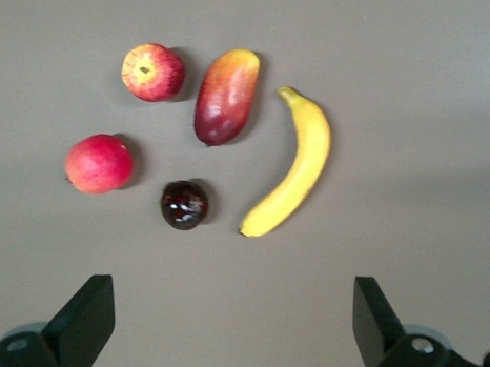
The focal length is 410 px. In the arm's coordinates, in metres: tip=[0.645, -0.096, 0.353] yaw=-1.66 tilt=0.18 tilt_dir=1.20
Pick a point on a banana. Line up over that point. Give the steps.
Banana: pixel (294, 165)
Spot straight below the gripper: (296, 185)
Gap right in the picture: about -0.002 m
Gap up in the picture: about 0.023 m
Picture right, in the arm's axes = (cos(yaw), sin(yaw)) = (cos(-1.66), sin(-1.66)) = (-0.089, -0.996)
Picture up, in the arm's axes = (-sin(yaw), cos(yaw)) = (0.996, -0.089)
Move = gap right * picture right + gap up * picture up = -0.002 * (-0.089, -0.996) + 0.023 * (0.996, -0.089) = (0.023, 0.000) m
Goal = tip + move = (0.645, -0.096) + (0.023, 0.000) = (0.668, -0.096) m
Length of the move = sqrt(0.023^2 + 0.000^2) = 0.023 m
Lined up to begin with (within 0.02 m)? 0.023 >= 0.02, so no
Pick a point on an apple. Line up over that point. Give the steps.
Apple: pixel (151, 73)
Spot straight below the gripper: (296, 185)
Gap right in the picture: about -0.162 m
Gap up in the picture: about 0.133 m
Picture right, in the arm's axes = (cos(yaw), sin(yaw)) = (cos(-1.66), sin(-1.66)) = (-0.089, -0.996)
Picture up, in the arm's axes = (-sin(yaw), cos(yaw)) = (0.996, -0.089)
Move = gap right * picture right + gap up * picture up = -0.162 * (-0.089, -0.996) + 0.133 * (0.996, -0.089) = (0.147, 0.150) m
Goal = tip + move = (0.645, -0.096) + (0.147, 0.150) = (0.792, 0.054) m
Length of the move = sqrt(0.147^2 + 0.150^2) = 0.210 m
Lined up to begin with (within 0.02 m)? 0.210 >= 0.02, so no
